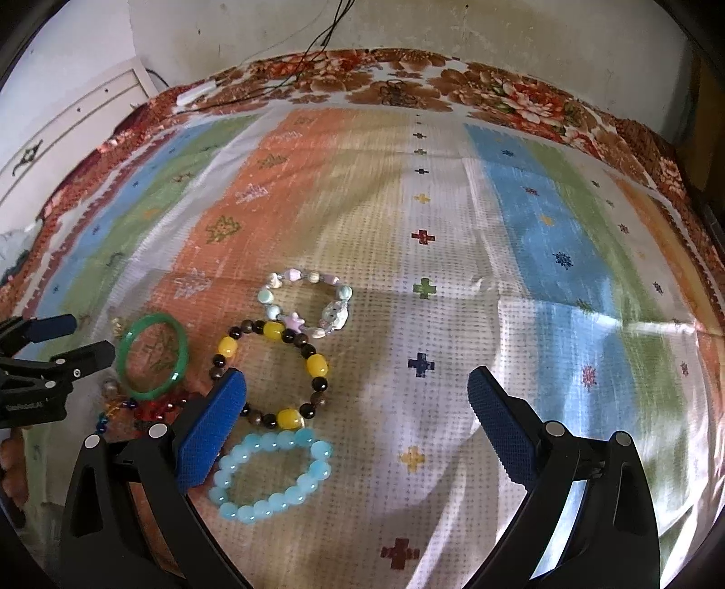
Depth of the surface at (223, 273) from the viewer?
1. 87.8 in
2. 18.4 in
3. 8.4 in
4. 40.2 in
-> 3.
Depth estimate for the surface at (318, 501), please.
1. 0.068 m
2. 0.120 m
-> 2.
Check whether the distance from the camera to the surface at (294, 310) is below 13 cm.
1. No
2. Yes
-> 1.
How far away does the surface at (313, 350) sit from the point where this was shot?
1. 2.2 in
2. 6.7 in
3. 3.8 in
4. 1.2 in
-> 2.
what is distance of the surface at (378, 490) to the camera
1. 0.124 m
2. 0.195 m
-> 1.
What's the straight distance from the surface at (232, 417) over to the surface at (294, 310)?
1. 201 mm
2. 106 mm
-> 2.
